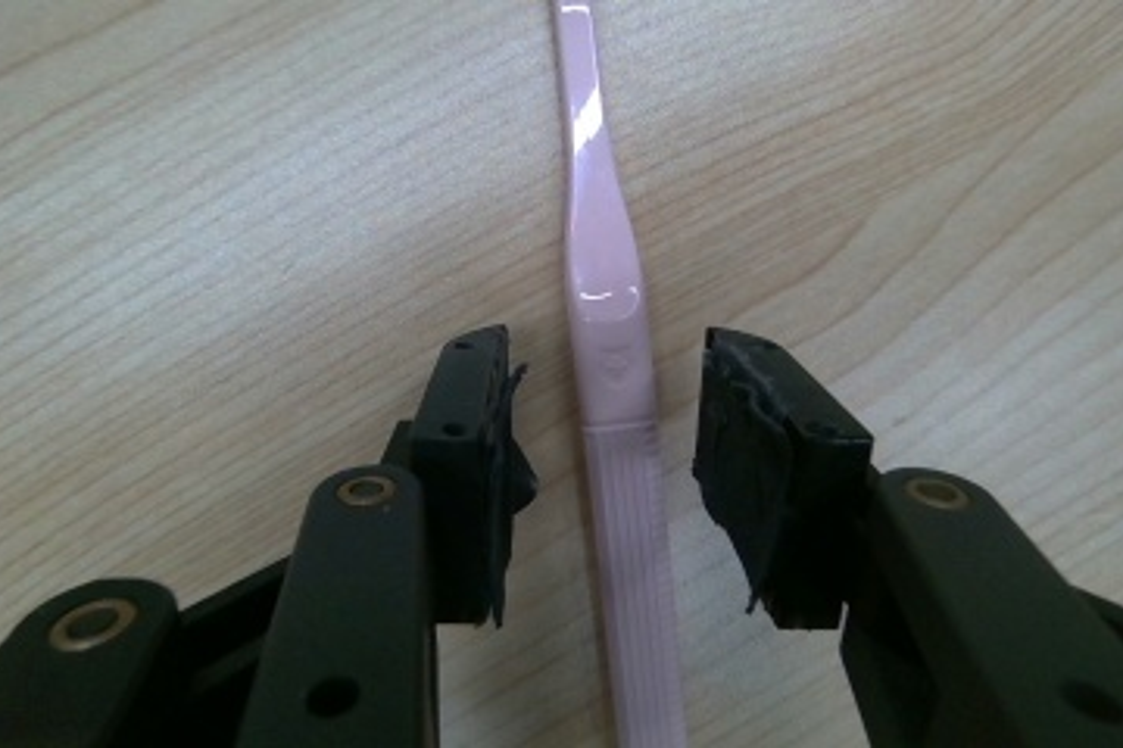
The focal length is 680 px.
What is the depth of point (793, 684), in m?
0.125
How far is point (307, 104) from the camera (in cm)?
10.4
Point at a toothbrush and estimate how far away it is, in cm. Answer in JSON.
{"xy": [606, 288], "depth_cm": 10.9}
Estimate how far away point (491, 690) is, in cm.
12.1
